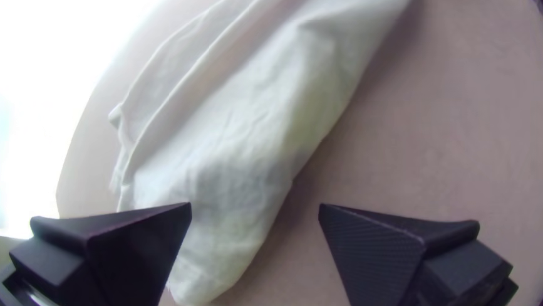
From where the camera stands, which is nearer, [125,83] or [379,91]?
[379,91]

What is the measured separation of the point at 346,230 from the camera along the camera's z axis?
8.4cm

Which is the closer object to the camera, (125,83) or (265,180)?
(265,180)

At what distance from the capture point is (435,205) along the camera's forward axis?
0.107 metres

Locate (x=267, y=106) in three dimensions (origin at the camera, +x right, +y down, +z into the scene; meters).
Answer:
(-0.002, -0.025, 0.116)

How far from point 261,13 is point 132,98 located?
145 mm

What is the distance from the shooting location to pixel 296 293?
12.4cm

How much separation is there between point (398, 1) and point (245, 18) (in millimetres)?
117

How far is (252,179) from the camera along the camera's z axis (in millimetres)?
114

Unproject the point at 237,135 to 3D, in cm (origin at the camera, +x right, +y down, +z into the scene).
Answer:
(-1.9, -1.0, 11.9)

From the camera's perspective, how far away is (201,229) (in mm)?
124

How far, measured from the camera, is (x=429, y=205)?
4.28 inches

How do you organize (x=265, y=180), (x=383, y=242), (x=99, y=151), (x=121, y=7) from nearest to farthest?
1. (x=383, y=242)
2. (x=265, y=180)
3. (x=99, y=151)
4. (x=121, y=7)

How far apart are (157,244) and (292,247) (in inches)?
3.59

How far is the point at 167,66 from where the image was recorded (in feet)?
0.562

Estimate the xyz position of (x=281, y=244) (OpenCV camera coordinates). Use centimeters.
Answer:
(0.7, 6.2, 13.6)

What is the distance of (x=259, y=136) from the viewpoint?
0.113m

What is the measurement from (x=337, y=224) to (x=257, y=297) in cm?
9.2

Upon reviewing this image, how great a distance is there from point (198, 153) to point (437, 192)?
156 mm

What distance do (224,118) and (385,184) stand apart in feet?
0.356

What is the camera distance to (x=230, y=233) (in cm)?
12.1

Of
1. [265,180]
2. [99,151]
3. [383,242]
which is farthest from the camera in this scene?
[99,151]

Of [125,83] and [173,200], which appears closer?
[173,200]
